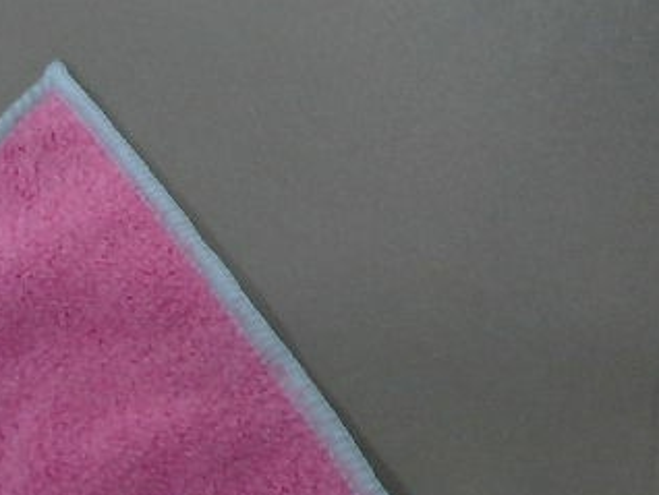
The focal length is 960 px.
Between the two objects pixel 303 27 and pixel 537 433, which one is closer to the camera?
pixel 537 433

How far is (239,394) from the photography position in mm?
227

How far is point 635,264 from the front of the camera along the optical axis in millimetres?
197

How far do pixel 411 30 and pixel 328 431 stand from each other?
9.8 centimetres

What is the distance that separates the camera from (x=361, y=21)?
238 millimetres

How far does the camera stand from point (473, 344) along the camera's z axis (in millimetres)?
209

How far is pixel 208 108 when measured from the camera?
0.25 m

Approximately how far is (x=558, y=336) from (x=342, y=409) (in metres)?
0.05

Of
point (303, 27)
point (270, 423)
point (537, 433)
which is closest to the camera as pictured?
point (537, 433)

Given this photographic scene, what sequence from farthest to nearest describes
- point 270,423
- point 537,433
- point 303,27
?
1. point 303,27
2. point 270,423
3. point 537,433

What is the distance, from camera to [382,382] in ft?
0.71

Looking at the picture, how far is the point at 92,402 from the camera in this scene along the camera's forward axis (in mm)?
245

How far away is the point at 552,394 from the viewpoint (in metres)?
0.20

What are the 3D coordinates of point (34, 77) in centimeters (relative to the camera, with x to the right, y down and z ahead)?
(-8.8, -5.1, 28.4)

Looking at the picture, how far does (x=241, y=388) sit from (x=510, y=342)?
0.213 ft

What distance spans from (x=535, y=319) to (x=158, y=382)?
0.311ft

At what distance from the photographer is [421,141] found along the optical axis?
0.735ft

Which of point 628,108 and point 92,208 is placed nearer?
point 628,108

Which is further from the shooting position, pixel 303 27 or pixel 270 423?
pixel 303 27

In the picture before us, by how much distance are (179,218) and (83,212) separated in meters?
0.03

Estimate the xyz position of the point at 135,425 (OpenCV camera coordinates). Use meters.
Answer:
(-0.048, 0.044, 0.236)

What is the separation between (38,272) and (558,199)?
13.9cm

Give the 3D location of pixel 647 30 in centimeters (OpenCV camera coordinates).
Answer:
(6.8, -4.7, 20.6)
